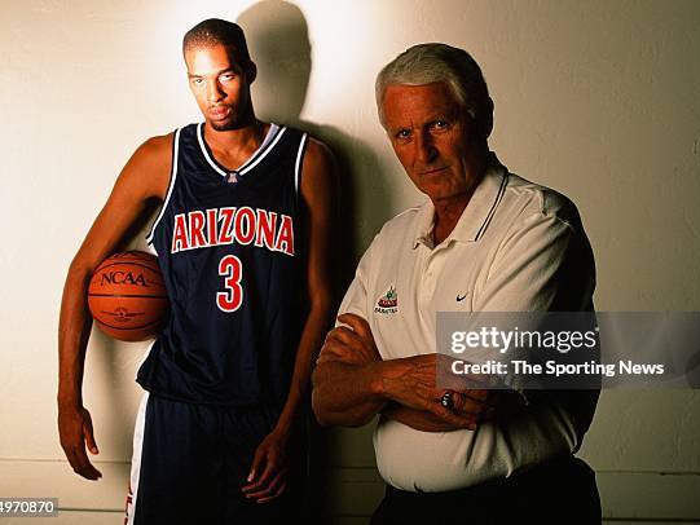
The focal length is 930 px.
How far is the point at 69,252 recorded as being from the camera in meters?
2.70

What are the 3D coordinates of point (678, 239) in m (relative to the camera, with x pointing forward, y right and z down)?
(2.60, 0.93, -0.06)

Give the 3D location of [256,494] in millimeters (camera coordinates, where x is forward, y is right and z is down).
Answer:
(2281, -228, 570)

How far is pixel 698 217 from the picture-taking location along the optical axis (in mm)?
2590

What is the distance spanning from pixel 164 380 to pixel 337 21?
43.3 inches

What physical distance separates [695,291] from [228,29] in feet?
4.83

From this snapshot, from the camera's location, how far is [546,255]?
1.36 metres

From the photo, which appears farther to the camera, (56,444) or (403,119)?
(56,444)

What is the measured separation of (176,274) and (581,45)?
4.17ft

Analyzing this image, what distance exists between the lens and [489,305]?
1366mm

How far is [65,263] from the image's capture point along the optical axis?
271 cm

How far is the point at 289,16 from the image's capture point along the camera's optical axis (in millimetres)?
2620

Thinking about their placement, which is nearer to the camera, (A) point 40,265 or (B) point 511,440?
(B) point 511,440

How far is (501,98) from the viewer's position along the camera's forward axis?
2.58 meters

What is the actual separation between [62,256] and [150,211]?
31 centimetres

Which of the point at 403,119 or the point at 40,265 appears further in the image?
the point at 40,265

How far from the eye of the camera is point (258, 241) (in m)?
2.39

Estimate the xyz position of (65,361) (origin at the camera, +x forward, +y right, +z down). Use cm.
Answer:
(252, -77, 27)

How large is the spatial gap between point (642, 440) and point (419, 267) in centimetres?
143

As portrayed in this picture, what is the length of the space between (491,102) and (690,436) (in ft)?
4.96

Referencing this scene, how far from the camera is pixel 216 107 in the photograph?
238 centimetres
